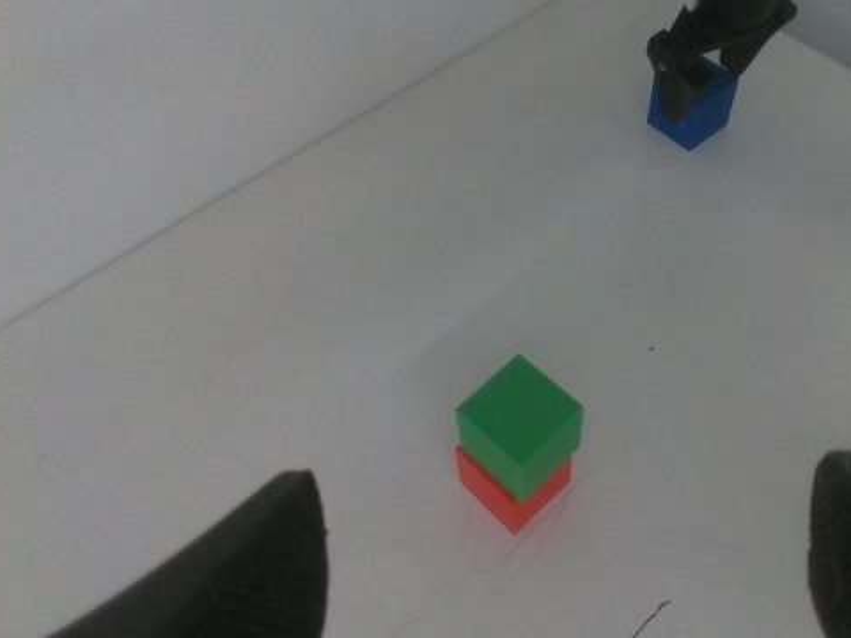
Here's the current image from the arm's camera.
Q1. The green cube: how far in front of the fingers, along the direction the hand points? A rough figure will do. Write numbers in words.
A1. twenty-nine centimetres

Q2. What side-to-side motion aligns the claw with the green cube? A rough figure will do. Write numbers in words.
A2. two centimetres to the left

